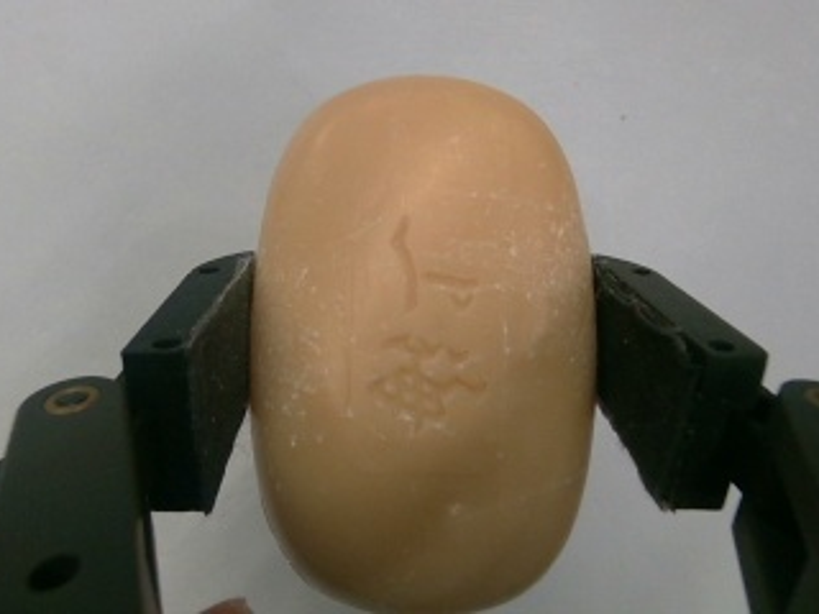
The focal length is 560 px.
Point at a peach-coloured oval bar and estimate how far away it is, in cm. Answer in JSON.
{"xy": [423, 300], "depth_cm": 8.5}
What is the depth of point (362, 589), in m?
0.086
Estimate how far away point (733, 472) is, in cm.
7.6
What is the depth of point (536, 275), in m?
0.089
